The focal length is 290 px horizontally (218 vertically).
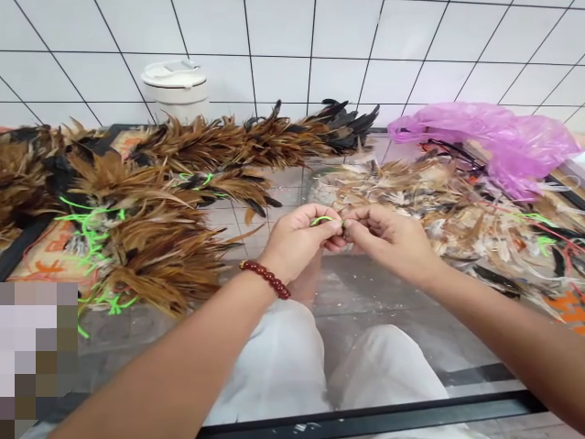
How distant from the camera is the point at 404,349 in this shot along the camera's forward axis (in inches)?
21.27

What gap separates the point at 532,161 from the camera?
416mm

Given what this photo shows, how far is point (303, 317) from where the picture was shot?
0.532m

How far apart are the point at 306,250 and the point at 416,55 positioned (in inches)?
19.14

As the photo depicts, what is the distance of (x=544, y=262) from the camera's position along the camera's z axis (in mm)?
354

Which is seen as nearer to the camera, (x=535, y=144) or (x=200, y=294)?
(x=200, y=294)

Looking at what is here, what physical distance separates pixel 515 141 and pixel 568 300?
0.307 m

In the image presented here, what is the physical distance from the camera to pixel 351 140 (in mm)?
485

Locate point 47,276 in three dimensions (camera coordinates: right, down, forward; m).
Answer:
(-0.267, 0.082, 0.338)

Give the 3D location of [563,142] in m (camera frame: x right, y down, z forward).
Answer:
(0.438, -0.164, 0.434)

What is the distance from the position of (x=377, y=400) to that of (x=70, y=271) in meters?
0.456

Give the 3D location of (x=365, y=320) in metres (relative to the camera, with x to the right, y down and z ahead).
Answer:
(0.272, 0.487, 1.070)

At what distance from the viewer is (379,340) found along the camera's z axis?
1.833 ft

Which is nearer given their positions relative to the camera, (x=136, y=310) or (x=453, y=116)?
(x=136, y=310)

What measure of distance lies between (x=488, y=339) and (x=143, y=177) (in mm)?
398

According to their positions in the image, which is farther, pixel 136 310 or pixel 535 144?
pixel 535 144

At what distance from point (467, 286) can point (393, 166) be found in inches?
10.30

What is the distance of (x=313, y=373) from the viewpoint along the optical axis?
0.451m

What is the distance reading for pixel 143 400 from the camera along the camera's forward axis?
20.3cm

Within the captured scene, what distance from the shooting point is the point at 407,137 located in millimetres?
543

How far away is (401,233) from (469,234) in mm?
150
